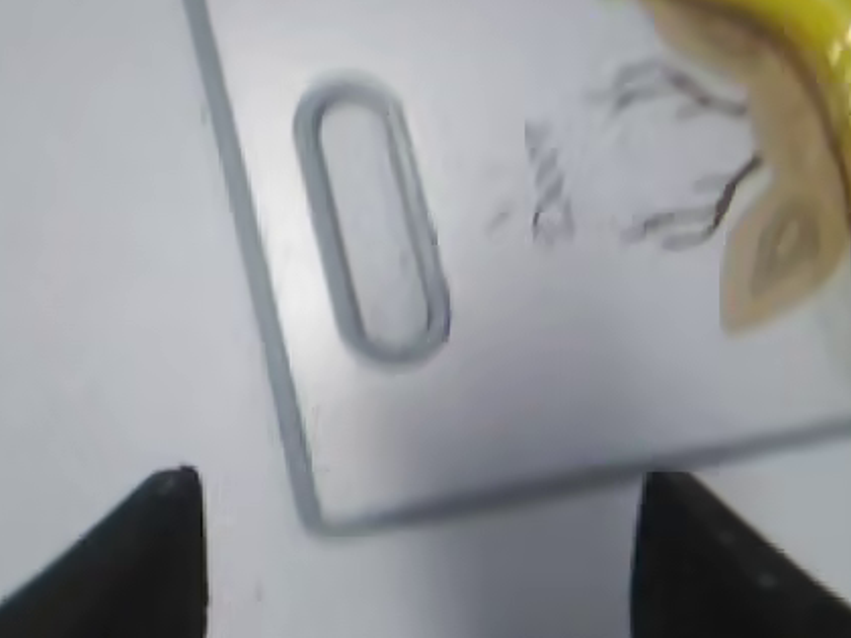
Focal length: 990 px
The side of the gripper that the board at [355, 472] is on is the left.
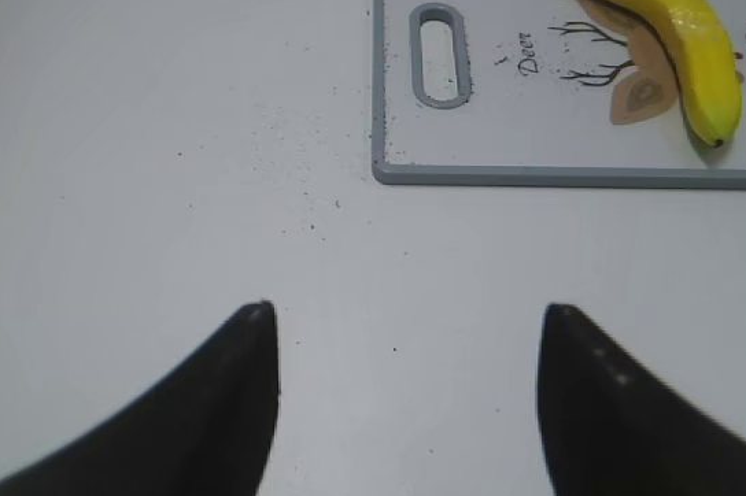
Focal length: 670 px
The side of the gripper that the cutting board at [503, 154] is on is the right.
